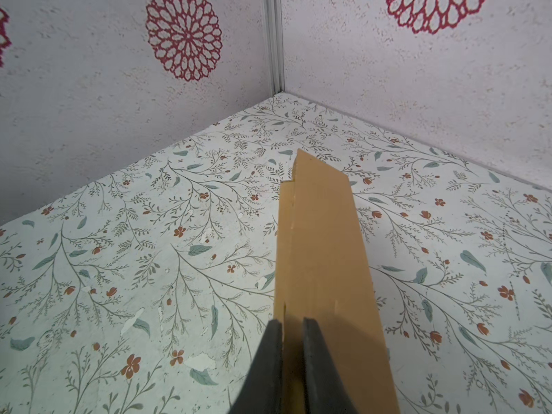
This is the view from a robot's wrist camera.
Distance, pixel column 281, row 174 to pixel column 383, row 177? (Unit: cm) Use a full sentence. The segment joining pixel column 281, row 174 and pixel column 383, row 177 has a length of 18.7 cm.
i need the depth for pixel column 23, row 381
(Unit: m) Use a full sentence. Pixel column 23, row 381 appears at a camera distance of 0.259 m.
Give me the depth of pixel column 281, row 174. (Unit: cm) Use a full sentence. Pixel column 281, row 174 lies at roughly 43.4 cm from the camera.
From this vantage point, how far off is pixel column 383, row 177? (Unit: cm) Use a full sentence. From the viewpoint of this photo, pixel column 383, row 177 is 40.5 cm away.
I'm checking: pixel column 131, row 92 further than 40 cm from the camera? yes
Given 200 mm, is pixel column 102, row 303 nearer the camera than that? no
